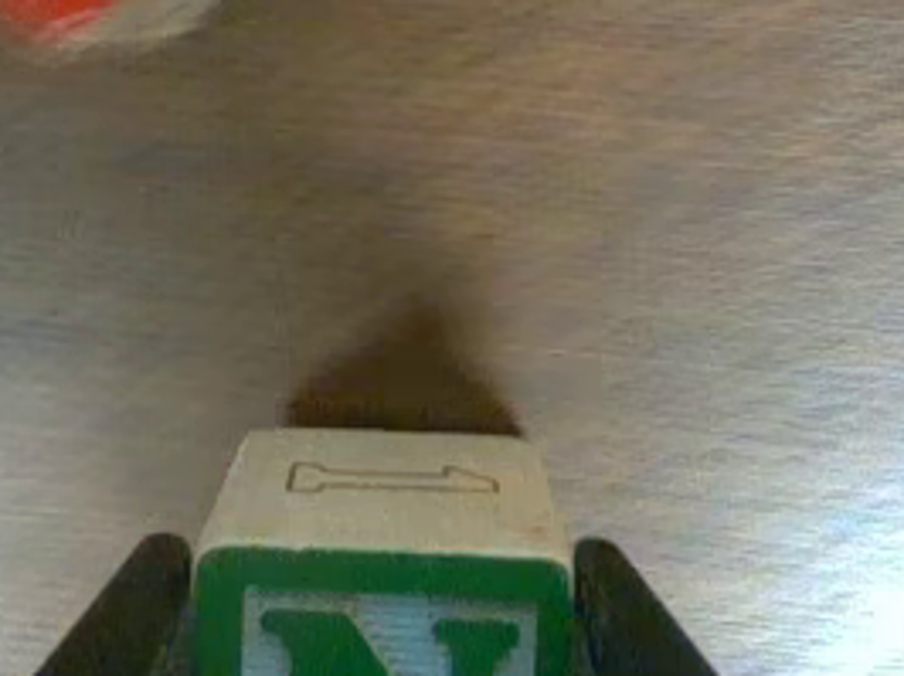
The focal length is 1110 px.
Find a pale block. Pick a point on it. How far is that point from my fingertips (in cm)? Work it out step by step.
Where the fingertips would meet: pixel (371, 598), depth ≈ 9.5 cm
Pale block: pixel (389, 558), depth ≈ 7.7 cm
Forward = object depth - fingertip depth = 7.7 - 9.5 = -1.8 cm
Right of the fingertips ≈ 0.1 cm
Down from the fingertips ≈ -0.9 cm
Straight-line distance = √(forward² + right² + down²) = √((-1.8)² + 0.1² + (-0.9)²) = 2.0 cm
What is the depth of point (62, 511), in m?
0.122
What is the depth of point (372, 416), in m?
0.116
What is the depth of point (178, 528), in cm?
12.1
